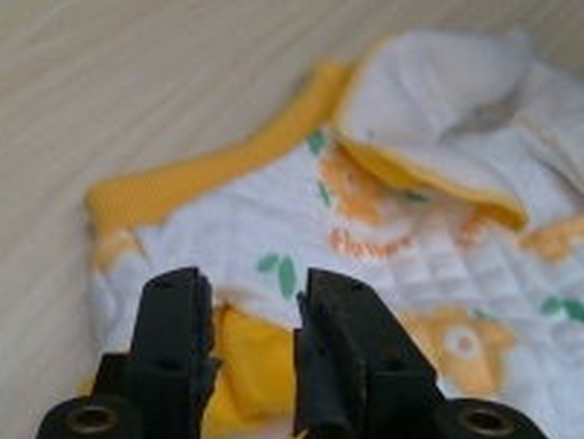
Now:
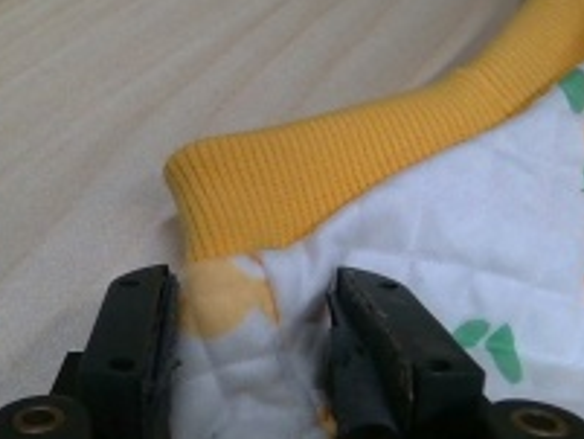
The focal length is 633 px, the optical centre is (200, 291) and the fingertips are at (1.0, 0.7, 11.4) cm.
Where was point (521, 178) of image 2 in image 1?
[282, 191]
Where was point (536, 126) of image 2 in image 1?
[290, 162]
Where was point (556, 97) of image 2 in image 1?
[303, 146]
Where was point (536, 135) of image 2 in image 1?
[290, 167]
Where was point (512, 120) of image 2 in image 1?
[277, 160]
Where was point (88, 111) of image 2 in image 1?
[42, 169]
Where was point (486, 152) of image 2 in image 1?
[263, 177]
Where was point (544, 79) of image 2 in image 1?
[298, 137]
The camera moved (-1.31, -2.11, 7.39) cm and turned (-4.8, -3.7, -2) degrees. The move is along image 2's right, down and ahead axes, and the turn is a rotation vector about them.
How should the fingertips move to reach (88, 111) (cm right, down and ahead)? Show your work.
Same point in image 1: (42, 169)
Lens distortion: small
Without the rotation = (42, 169) rotated by (4.8, 3.7, 2) degrees = (87, 110)
Parallax in x = 87 − 88 = -1 px, too small to triangulate
Estimated depth ≈ 13.3 cm
Right of the camera = (x − centre x) × depth ÷ focal length = (88 − 200) × 13.3 ÷ 633 = -2.4 cm
Down from the camera = (y − centre y) × depth ÷ focal length = (111 − 291) × 13.3 ÷ 633 = -3.8 cm
Offset = (right, down, depth) − fingertips = (-2.4, -3.8, 13.3) − (1.0, 0.7, 11.4) = (-3.4, -4.5, 1.9) cm
Would closing now pinch that exact spot? no
